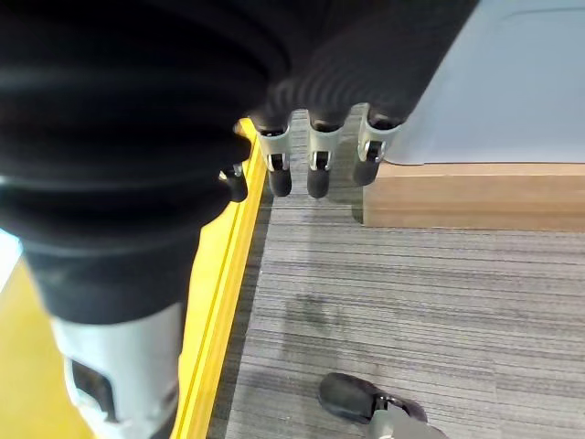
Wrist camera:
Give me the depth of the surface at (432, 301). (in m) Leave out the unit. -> 0.527
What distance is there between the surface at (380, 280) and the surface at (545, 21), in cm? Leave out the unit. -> 41.9
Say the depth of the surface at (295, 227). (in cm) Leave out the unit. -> 63.9
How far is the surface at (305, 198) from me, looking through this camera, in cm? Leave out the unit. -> 66.1
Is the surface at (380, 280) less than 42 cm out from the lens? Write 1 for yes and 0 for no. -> 0
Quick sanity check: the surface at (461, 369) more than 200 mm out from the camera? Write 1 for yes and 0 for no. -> 1
